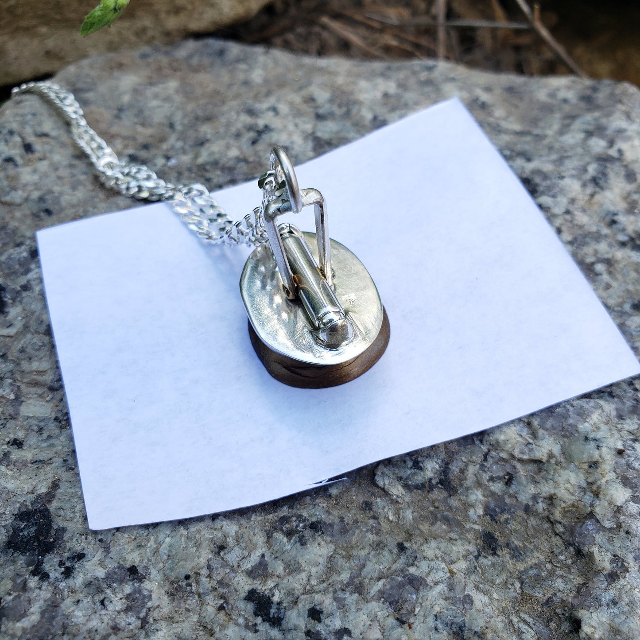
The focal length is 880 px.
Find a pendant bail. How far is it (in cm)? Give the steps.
Position in the image: (296, 205)
Opposite edges: (280, 146), (294, 299)
Size in the image = √((294 − 280)² + (299 − 146)²) = 154 px
True size ≈ 2.0 cm
Depth = focal length × true size ÷ size in the image = 880 × 2.0 ÷ 154 = 11.4 cm
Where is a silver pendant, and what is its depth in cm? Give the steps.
Position in the image: (309, 292)
Opposite edges: (273, 150), (334, 385)
Size in the image = √((334 − 273)² + (385 − 150)²) = 243 px
True size ≈ 3.4 cm
Depth = focal length × true size ÷ size in the image = 880 × 3.4 ÷ 243 = 12.3 cm
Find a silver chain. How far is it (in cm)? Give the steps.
Position in the image: (153, 185)
Opposite edges: (11, 91), (263, 242)
Size in the image = √((263 − 11)² + (242 − 91)²) = 294 px
True size ≈ 4.9 cm
Depth = focal length × true size ÷ size in the image = 880 × 4.9 ÷ 294 = 14.7 cm
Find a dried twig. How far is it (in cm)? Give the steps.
Position in the image: (450, 22)
Opposite edges: (365, 14), (532, 26)
Size in the image = √((532 − 365)² + (26 − 14)²) = 167 px
True size ≈ 3.8 cm
Depth = focal length × true size ÷ size in the image = 880 × 3.8 ÷ 167 = 20.0 cm
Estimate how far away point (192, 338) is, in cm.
13.4
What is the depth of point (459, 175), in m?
0.15
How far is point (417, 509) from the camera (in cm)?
12.2
